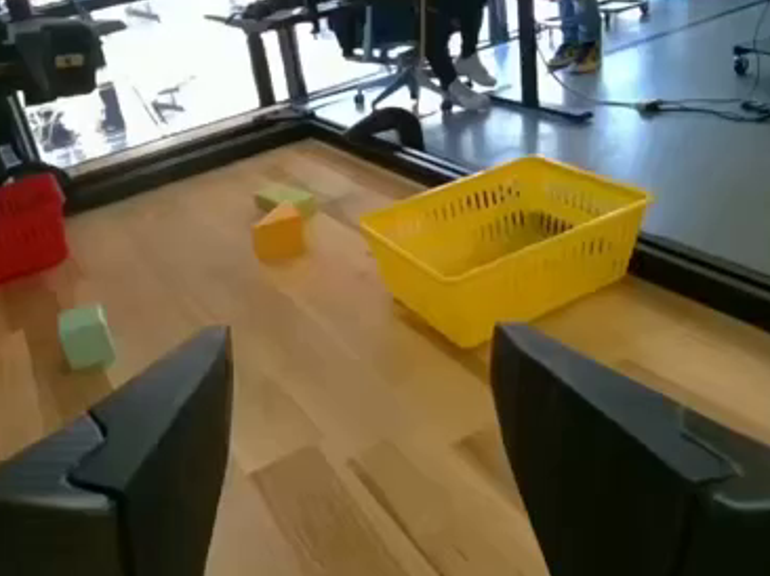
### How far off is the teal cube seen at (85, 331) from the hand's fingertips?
381 millimetres

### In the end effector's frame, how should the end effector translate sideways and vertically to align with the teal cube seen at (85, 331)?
left: 158 millimetres, then down: 163 millimetres

